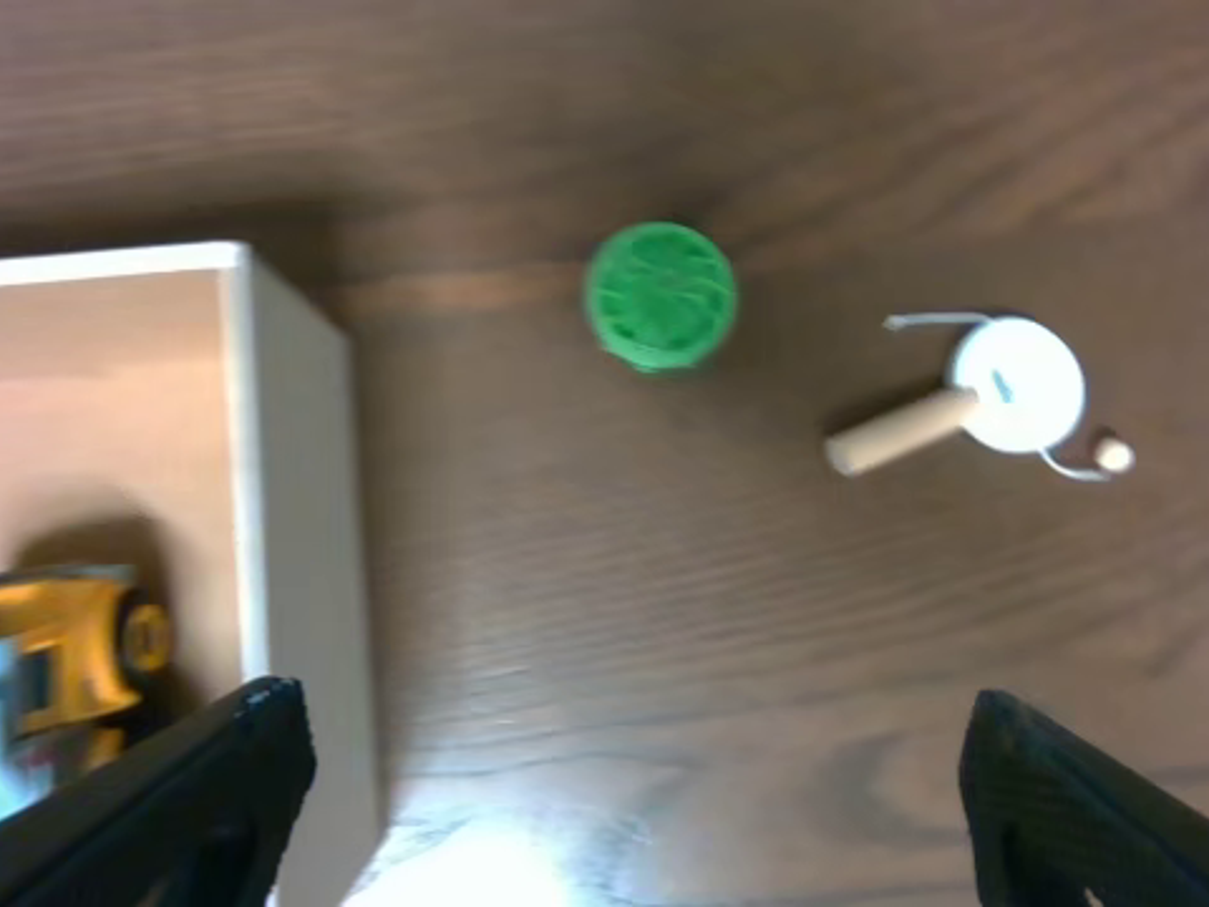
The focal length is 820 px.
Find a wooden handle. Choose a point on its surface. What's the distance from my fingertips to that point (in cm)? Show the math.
Where the fingertips would meet: pixel (623, 750), depth ≈ 9.5 cm
Wooden handle: pixel (920, 424), depth ≈ 30.0 cm
Forward = object depth - fingertip depth = 30.0 - 9.5 = 20.5 cm
Right of the fingertips ≈ 10.9 cm
Down from the fingertips ≈ -4.4 cm
Total distance = √(forward² + right² + down²) = √(20.5² + 10.9² + (-4.4)²) = 23.6 cm
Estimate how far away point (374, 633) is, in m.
0.296
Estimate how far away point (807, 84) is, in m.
0.328
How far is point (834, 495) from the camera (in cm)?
30.9
